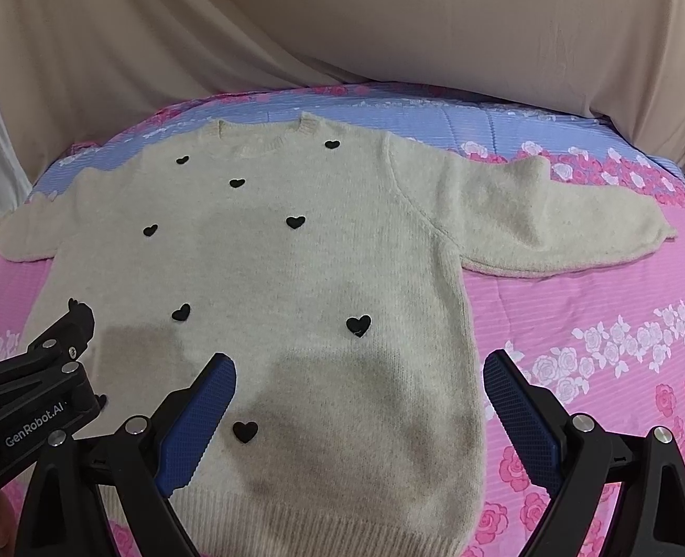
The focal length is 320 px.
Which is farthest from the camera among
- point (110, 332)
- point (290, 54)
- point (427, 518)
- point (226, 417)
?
point (290, 54)

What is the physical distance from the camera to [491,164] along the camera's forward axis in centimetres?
36.1

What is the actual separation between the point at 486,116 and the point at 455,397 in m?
0.434

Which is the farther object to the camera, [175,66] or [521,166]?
[175,66]

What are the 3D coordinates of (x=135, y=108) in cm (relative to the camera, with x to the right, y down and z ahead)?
(-45.2, -35.4, 51.6)

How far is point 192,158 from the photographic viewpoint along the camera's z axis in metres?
0.389

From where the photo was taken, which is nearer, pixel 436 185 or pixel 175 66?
pixel 436 185

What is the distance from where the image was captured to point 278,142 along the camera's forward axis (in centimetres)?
39.7

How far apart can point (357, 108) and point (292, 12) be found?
0.196 m

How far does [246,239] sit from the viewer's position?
0.302m

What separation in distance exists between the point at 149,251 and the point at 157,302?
0.069 meters

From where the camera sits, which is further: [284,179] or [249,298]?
[284,179]

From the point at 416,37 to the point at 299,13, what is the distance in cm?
18.1

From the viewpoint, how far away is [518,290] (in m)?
0.273

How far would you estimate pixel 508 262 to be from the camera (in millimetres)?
282

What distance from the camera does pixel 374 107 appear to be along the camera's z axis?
18.27 inches

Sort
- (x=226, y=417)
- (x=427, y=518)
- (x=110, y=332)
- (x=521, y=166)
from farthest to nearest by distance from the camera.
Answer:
1. (x=521, y=166)
2. (x=110, y=332)
3. (x=226, y=417)
4. (x=427, y=518)

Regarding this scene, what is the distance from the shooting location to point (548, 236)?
0.299 m

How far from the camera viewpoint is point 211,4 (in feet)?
1.124

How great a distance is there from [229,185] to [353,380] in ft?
0.854

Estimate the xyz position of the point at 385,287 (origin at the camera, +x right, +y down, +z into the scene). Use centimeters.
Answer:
(3.5, 0.7, 26.2)

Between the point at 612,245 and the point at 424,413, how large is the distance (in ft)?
1.050

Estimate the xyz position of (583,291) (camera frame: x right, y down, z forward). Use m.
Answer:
(0.246, 0.017, 0.264)
